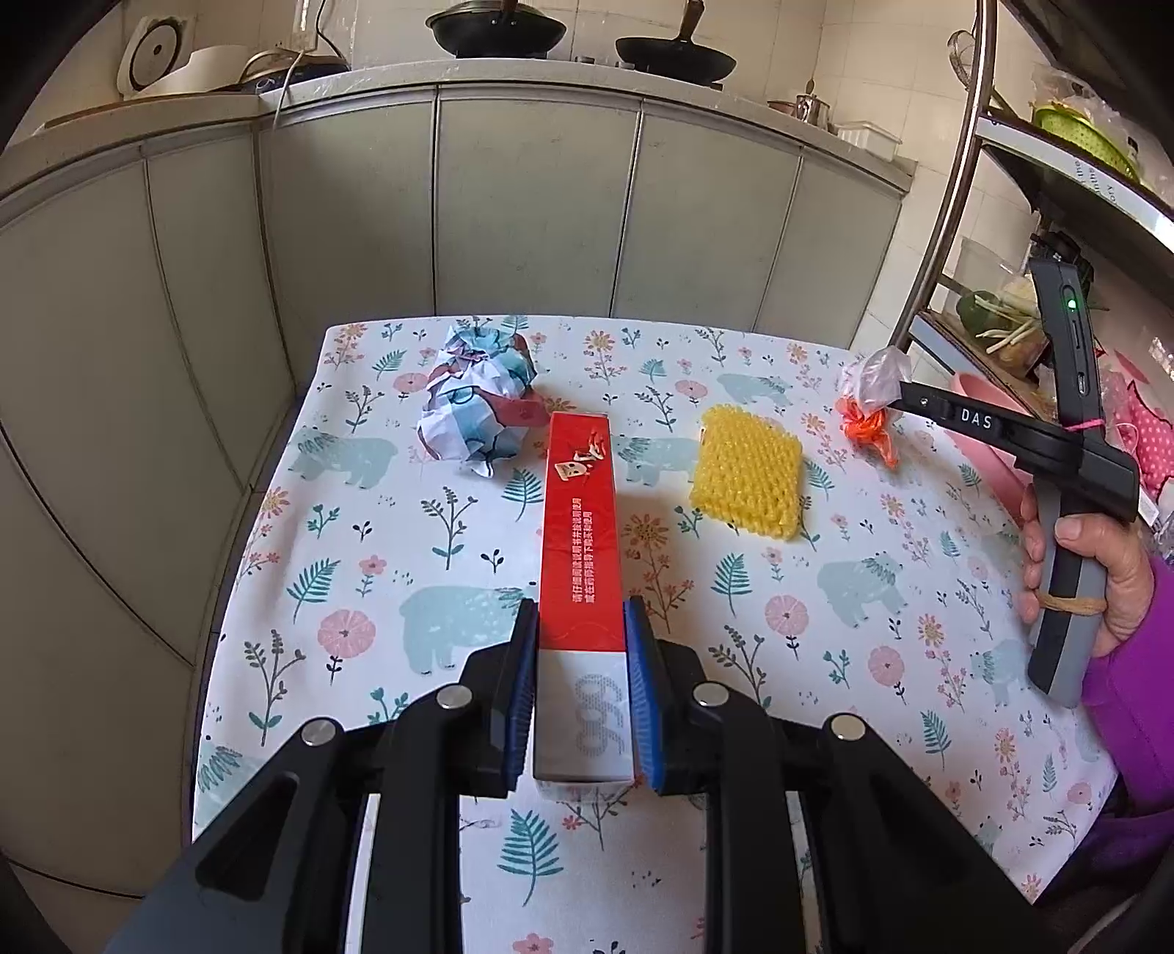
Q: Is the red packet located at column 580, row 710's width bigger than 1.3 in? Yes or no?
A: no
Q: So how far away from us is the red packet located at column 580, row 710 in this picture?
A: 9.9 cm
